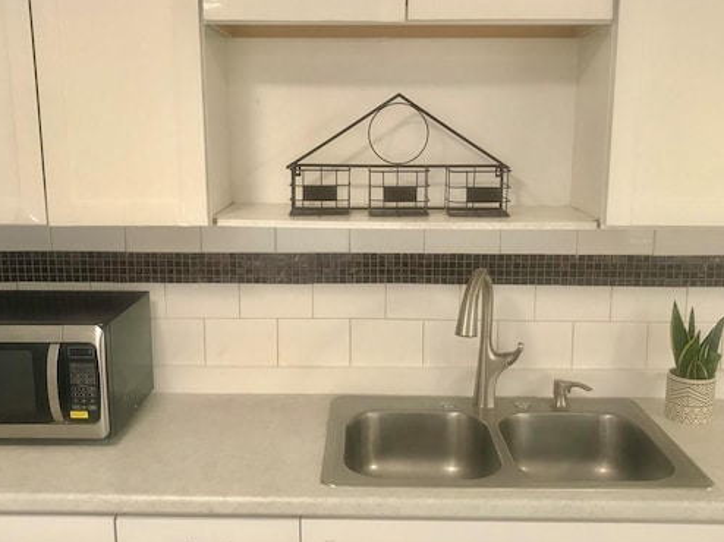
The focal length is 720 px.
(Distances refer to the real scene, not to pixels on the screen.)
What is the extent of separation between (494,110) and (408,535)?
1.08m

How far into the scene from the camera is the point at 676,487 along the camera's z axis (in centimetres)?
148

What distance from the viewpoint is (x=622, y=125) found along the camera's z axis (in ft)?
5.16

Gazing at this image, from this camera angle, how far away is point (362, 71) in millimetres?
1883

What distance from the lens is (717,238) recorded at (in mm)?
1923

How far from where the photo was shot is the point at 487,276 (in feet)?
5.87

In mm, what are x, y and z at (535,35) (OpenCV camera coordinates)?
(442, -598, 1839)

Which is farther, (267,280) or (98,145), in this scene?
(267,280)

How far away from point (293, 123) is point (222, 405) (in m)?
0.77

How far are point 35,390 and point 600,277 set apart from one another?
56.7 inches

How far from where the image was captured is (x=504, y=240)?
1938mm

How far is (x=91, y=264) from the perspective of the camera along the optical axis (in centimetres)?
196

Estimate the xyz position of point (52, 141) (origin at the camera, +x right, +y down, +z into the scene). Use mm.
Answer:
(-679, -284, 1580)

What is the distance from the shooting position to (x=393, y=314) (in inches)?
77.9

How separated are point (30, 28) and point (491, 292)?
121 centimetres

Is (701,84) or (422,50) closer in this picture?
(701,84)

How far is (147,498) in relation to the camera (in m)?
1.45

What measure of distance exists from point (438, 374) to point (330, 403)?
0.31m

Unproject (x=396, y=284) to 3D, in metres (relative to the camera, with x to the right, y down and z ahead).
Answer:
(0.09, 0.04, 1.97)

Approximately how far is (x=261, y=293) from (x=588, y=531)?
1.01 meters
